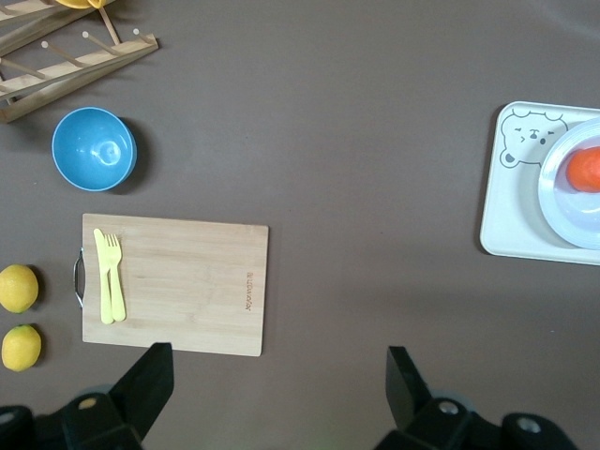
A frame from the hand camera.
Not the pixel distance, the real one: how far is point <368, 135> from point <543, 186>?
approx. 12.5 inches
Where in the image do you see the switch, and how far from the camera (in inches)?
switch not visible
How far back from the lens is point <155, 409>?
approx. 5.3 inches
Any plate in view? (yes/no)
yes
